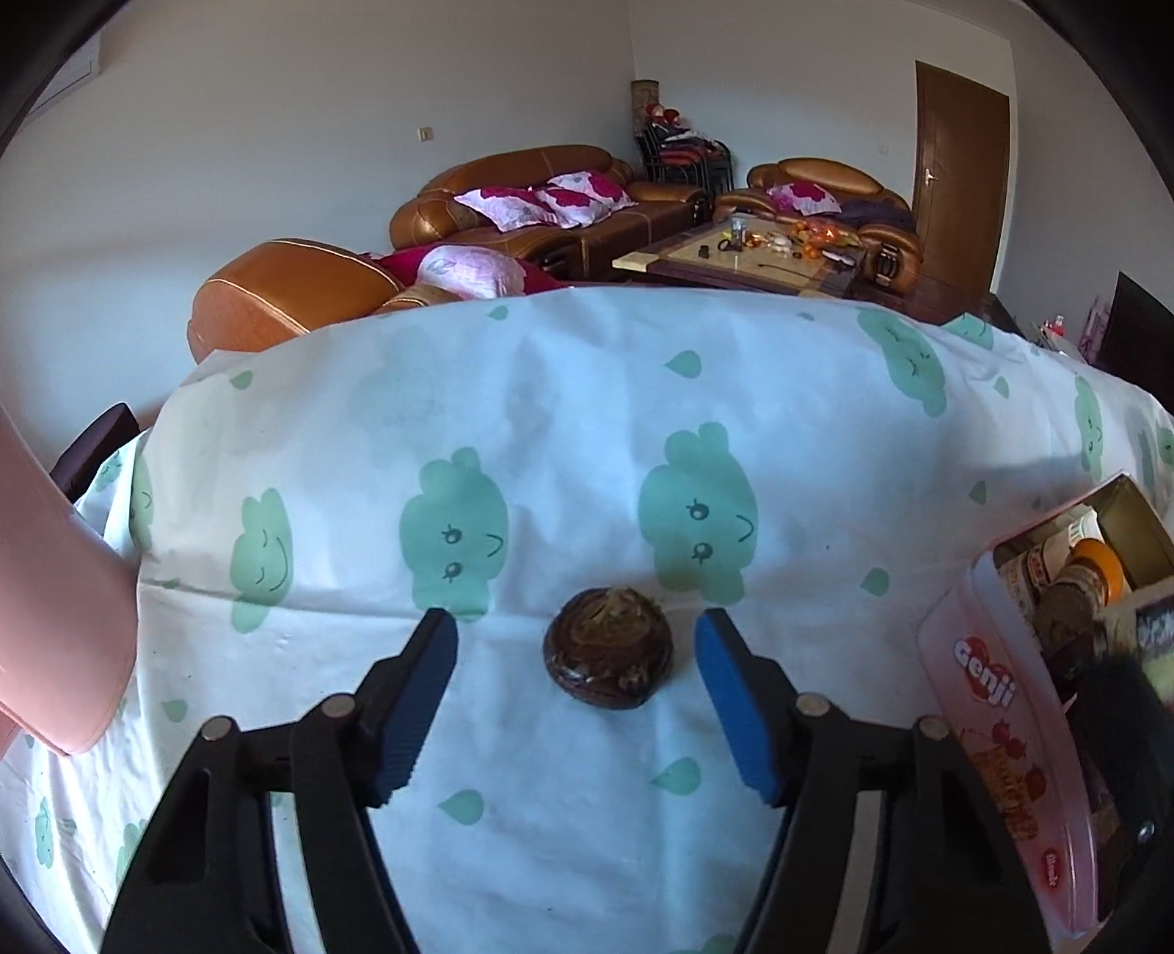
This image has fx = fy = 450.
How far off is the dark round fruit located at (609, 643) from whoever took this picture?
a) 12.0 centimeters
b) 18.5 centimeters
a

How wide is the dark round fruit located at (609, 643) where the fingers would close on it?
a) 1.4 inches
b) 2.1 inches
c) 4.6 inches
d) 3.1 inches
a

